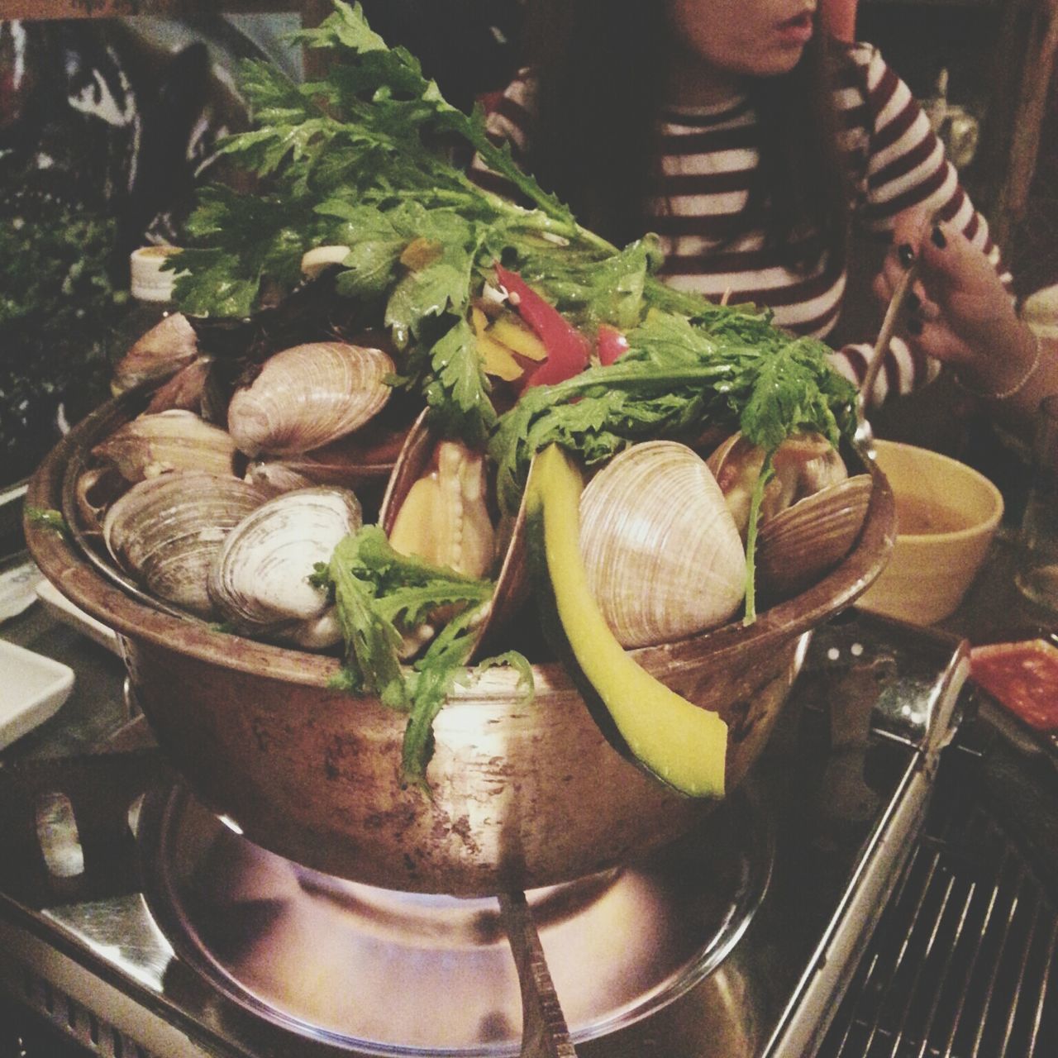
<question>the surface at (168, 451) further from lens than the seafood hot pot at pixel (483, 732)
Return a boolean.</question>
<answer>True</answer>
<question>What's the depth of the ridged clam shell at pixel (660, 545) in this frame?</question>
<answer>The distance between the lens and the ridged clam shell at pixel (660, 545) is 17.0 in.</answer>
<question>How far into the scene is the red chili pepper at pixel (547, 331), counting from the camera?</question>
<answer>The red chili pepper at pixel (547, 331) sits 19.1 in from the camera.</answer>
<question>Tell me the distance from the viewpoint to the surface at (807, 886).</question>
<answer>Seen from the camera, the surface at (807, 886) lies at a depth of 20.8 in.</answer>
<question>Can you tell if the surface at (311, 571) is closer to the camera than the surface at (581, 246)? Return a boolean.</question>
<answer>True</answer>
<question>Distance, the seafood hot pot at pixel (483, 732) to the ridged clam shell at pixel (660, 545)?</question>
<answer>Between the seafood hot pot at pixel (483, 732) and the ridged clam shell at pixel (660, 545), the distance is 3.1 in.</answer>
